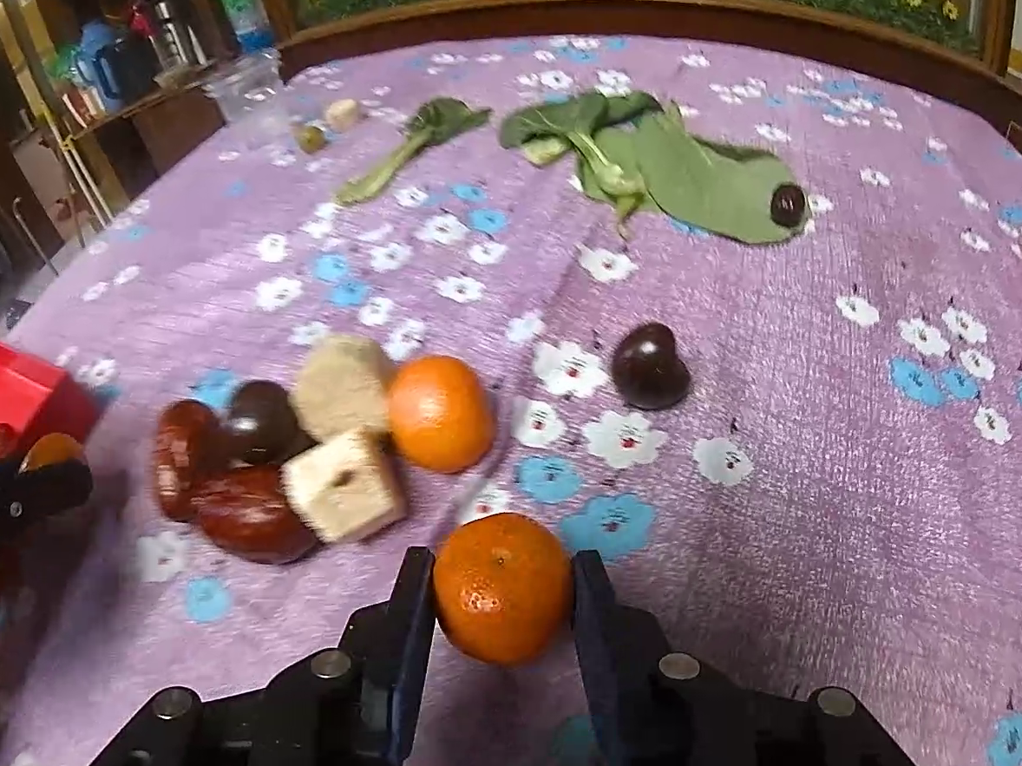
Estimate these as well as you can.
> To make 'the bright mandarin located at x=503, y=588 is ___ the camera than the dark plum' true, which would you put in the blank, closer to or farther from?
closer to
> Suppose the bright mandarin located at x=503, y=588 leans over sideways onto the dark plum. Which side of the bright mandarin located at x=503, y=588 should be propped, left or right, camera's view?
left
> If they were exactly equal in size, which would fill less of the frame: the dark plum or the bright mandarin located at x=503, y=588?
the dark plum
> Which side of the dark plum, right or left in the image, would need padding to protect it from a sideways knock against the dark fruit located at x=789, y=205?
right
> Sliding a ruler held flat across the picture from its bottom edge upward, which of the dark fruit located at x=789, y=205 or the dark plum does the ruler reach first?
the dark plum
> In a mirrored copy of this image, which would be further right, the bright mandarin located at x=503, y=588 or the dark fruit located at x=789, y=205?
the bright mandarin
